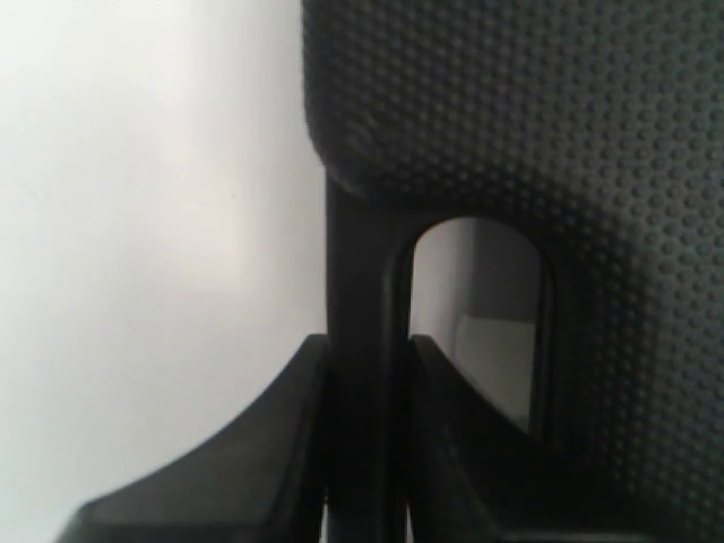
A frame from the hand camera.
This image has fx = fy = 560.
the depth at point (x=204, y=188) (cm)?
14 cm
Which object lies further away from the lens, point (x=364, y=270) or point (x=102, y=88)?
Point (x=102, y=88)
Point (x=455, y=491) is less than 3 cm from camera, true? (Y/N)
N
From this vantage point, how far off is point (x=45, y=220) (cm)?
16 cm
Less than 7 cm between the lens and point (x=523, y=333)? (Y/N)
N
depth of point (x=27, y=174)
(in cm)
16 cm
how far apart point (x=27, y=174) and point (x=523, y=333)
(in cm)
14 cm
